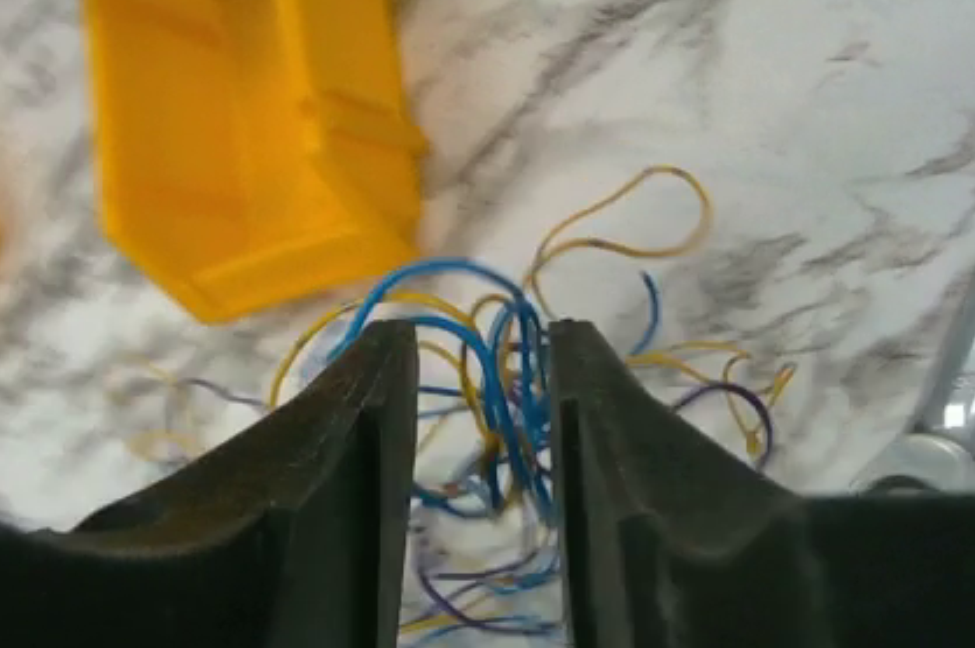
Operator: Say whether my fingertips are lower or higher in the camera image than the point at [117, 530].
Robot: Higher.
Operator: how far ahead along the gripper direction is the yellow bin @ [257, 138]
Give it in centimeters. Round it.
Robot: 24cm.
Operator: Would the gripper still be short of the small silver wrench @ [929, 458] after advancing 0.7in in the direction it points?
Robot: Yes.
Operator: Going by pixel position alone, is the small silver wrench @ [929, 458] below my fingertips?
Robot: Yes.
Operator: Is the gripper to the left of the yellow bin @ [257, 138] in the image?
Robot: No.
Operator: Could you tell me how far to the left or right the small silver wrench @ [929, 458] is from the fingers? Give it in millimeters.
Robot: 130mm right.
